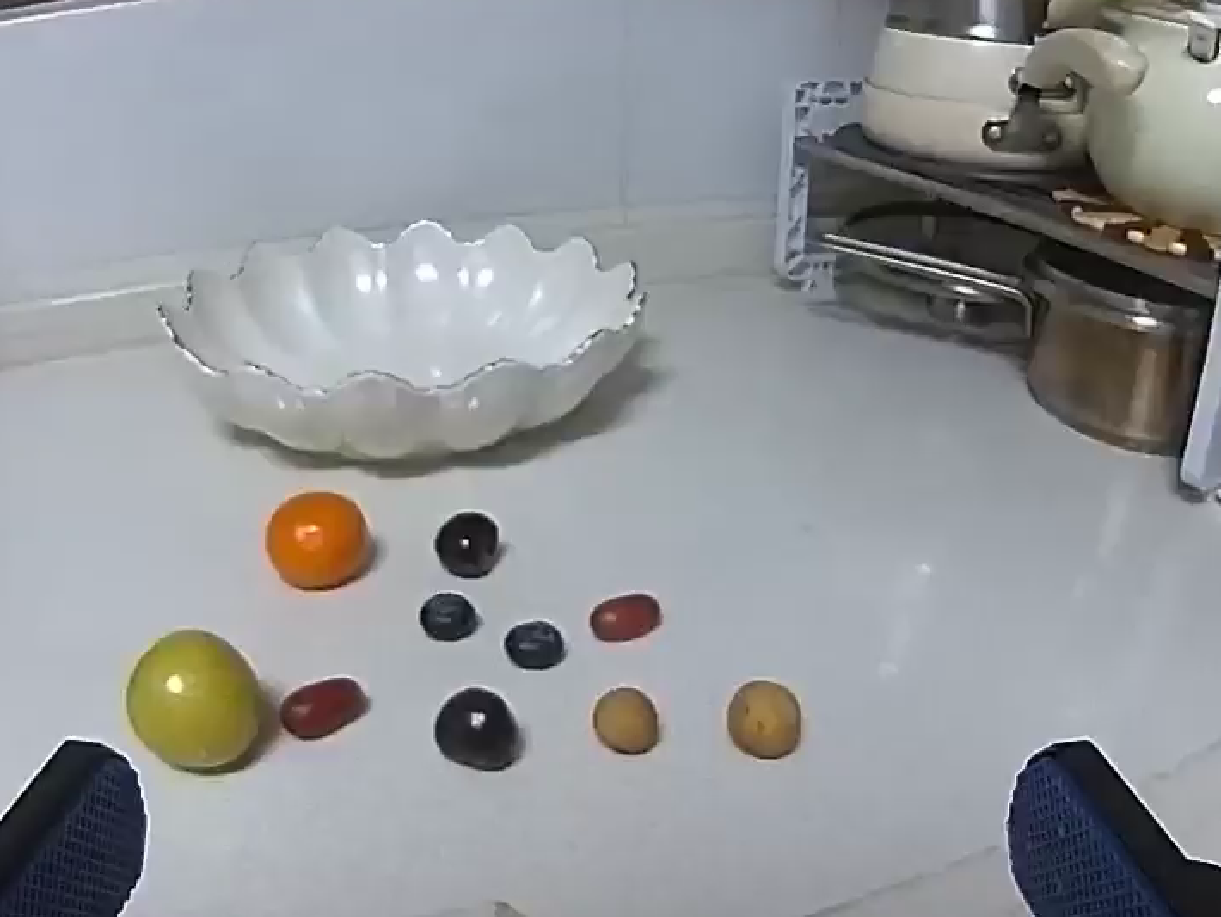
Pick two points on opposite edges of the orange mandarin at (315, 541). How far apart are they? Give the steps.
Physical size ~ 4.9 cm
Edge pixels: (263, 541), (374, 541)
Size in pixels = 374 - 263 = 111 px
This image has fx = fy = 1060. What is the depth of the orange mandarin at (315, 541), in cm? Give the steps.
Depth = focal length * physical size / size in pixels = 1060 * 4.9 / 111 = 46.8 cm
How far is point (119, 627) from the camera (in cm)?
42.4
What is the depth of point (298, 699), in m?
0.366
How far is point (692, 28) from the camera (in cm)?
77.1
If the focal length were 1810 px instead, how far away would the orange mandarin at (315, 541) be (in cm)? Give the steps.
Depth = focal length * physical size / size in pixels = 1810 * 4.9 / 111 = 79.9 cm
